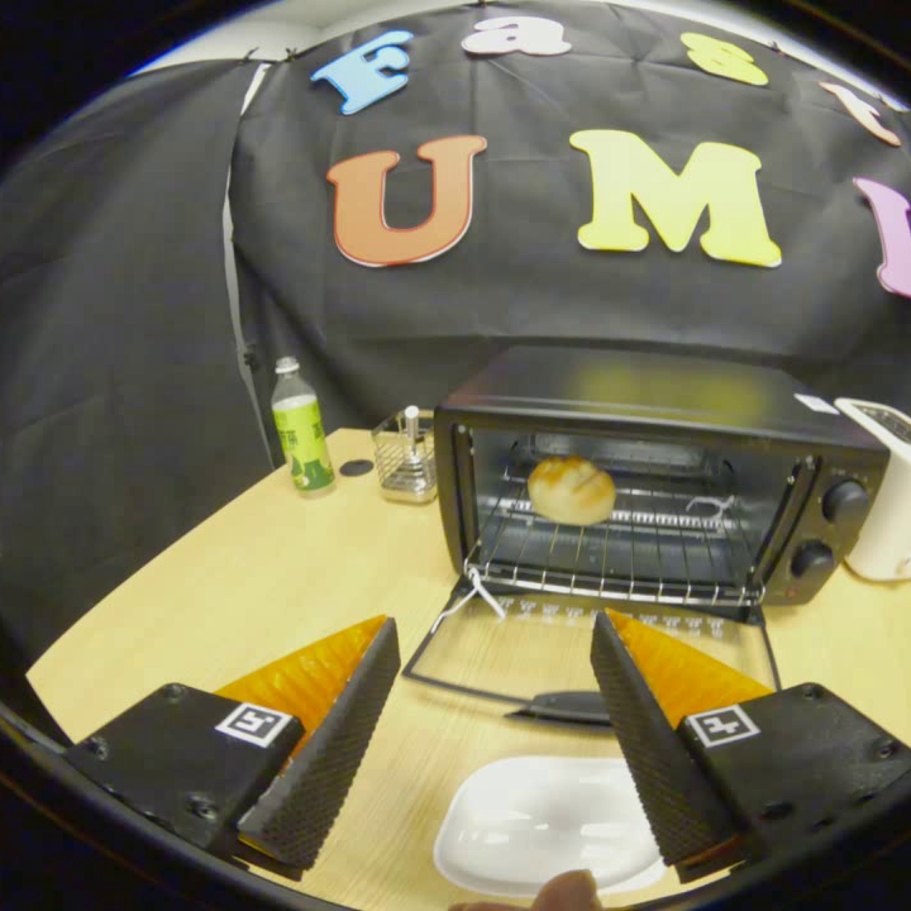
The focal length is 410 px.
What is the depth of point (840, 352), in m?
0.502
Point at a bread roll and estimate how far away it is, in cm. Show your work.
Position in the image: (570, 485)
Edges: (529, 490), (614, 490)
Span in the image = 614 - 529 = 85 px
True span ≈ 7.0 cm
Distance = focal length * true span / span in the image = 410 * 7.0 / 85 = 33.8 cm
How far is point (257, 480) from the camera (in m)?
0.820
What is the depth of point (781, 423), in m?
0.227
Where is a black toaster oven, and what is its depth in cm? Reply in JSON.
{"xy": [744, 470], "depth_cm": 34.7}
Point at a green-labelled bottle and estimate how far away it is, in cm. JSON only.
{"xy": [294, 400], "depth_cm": 45.3}
